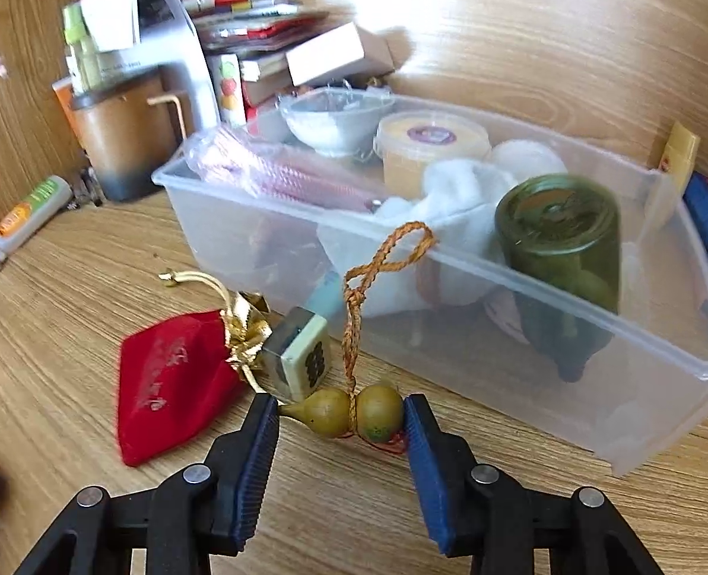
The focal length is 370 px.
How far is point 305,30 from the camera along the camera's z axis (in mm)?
285

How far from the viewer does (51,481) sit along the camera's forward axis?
113mm

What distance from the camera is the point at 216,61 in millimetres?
262

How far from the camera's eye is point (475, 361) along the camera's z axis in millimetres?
132

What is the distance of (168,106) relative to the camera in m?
0.271

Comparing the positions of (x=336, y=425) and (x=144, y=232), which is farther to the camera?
(x=144, y=232)

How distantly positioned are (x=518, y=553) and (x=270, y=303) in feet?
0.533

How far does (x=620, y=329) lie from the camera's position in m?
0.084

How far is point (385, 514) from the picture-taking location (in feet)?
0.385

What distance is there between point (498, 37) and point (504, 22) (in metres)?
0.017

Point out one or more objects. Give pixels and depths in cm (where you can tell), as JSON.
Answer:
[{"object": "mahjong tile", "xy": [298, 359], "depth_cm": 13.2}, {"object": "small olive gourd charm", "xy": [340, 410], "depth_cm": 11.1}, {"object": "yellow tub", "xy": [429, 149], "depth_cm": 18.6}, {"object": "clear plastic bin", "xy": [639, 390]}, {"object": "green jar", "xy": [559, 235], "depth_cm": 9.1}, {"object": "red pouch", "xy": [165, 378], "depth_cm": 13.8}]

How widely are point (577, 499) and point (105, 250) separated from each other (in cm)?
31.7

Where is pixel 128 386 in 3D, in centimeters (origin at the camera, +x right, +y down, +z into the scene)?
(-10.8, 4.6, 14.7)

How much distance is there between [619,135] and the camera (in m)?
0.259

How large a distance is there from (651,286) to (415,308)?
6.22 inches

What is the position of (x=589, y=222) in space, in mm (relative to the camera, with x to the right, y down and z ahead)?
(67, -20, 88)

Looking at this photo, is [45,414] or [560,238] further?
[45,414]

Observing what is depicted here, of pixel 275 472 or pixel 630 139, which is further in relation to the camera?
pixel 630 139
